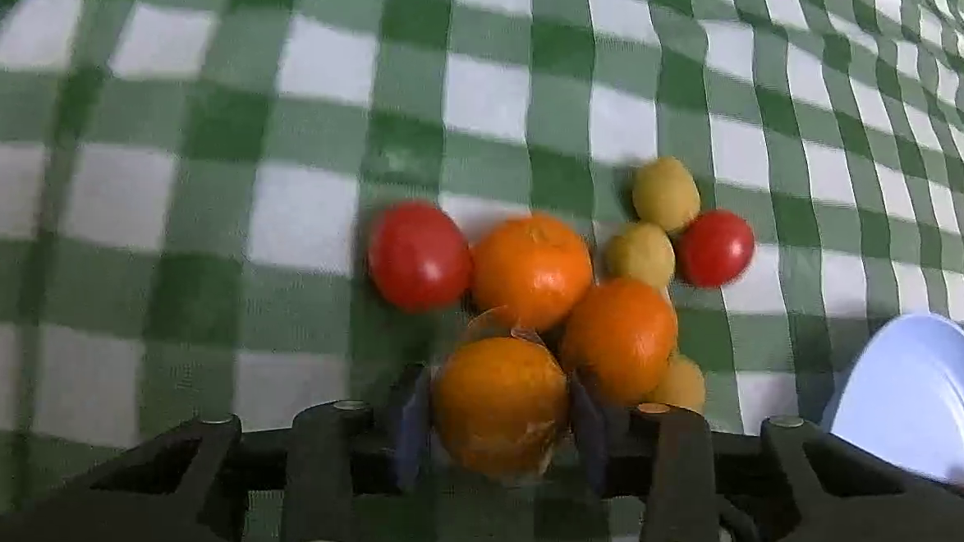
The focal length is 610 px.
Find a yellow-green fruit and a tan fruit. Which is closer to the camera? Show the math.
Yellow-green fruit: at (664, 193), depth ≈ 22.6 cm
Tan fruit: at (682, 386), depth ≈ 17.6 cm
Compare the depths: 17.6 < 22.6
Closer: tan fruit
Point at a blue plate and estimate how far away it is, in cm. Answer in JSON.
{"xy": [920, 401], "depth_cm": 25.1}
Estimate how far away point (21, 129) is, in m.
0.150
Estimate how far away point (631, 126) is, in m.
0.248
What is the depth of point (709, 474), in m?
0.078
